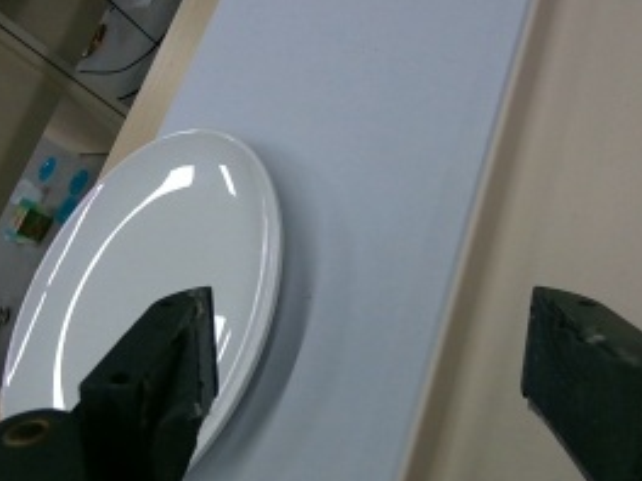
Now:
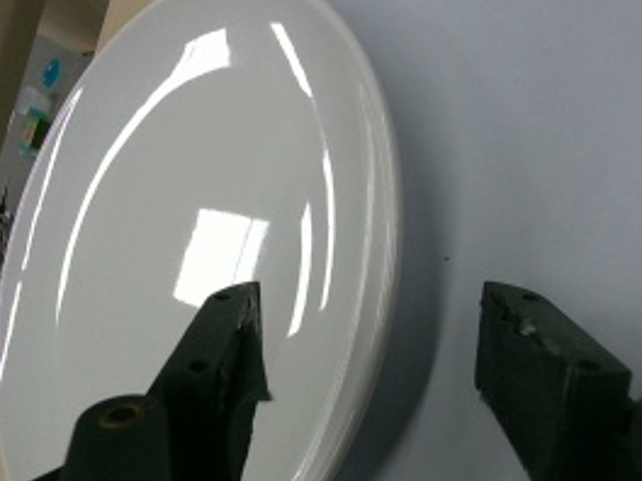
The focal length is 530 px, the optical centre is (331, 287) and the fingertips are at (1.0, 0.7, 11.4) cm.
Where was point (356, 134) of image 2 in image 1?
[258, 224]
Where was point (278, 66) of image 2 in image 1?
[220, 189]
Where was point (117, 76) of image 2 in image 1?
[120, 190]
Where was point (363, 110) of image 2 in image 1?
[263, 210]
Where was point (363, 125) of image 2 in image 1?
[262, 218]
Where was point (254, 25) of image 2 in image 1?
[210, 164]
